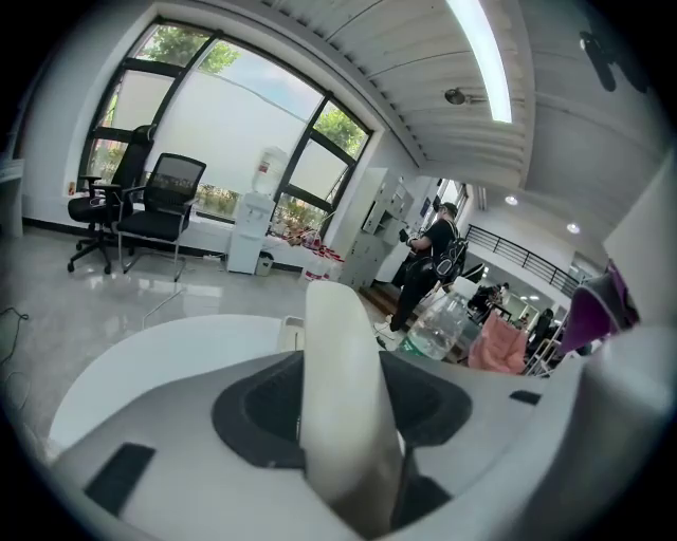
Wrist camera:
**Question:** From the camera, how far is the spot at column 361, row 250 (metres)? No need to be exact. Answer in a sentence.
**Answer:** It's 2.3 m away.

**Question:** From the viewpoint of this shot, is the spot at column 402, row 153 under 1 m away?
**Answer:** nope

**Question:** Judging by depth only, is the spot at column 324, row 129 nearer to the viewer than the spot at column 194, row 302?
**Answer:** nope

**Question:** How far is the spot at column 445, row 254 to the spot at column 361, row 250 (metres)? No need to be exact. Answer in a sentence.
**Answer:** The distance is about 1.2 m.

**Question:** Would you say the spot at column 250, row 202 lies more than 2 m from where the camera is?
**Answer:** nope

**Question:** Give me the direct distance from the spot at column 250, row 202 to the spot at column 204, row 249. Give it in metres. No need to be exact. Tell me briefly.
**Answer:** About 0.8 m apart.

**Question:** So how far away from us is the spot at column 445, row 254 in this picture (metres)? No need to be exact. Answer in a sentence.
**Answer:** The spot at column 445, row 254 sits about 1.3 m away.

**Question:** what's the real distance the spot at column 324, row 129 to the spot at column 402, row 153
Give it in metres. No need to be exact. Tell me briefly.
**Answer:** roughly 1.4 m

